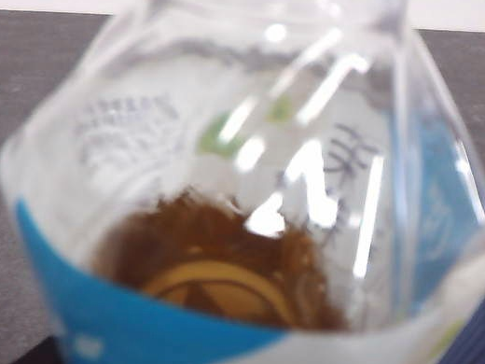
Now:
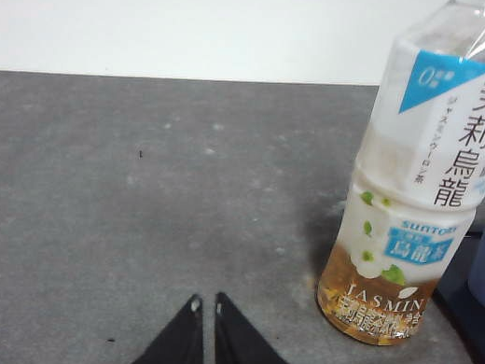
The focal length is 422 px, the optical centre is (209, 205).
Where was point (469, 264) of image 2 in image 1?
out of view
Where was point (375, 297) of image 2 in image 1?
out of view
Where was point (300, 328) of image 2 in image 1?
out of view
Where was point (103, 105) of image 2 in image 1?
out of view
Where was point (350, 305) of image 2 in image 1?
out of view
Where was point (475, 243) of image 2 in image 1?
hidden
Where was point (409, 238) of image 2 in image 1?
out of view
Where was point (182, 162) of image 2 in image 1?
out of view
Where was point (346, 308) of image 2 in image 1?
out of view
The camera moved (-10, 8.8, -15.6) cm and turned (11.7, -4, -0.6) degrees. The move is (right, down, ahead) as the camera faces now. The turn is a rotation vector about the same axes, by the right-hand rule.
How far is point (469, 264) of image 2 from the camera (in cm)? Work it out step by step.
Match in image 1: out of view, so can't triangulate
Depth ≈ 32.7 cm
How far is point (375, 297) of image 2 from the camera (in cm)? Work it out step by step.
Match in image 1: out of view, so can't triangulate
Depth ≈ 23.4 cm
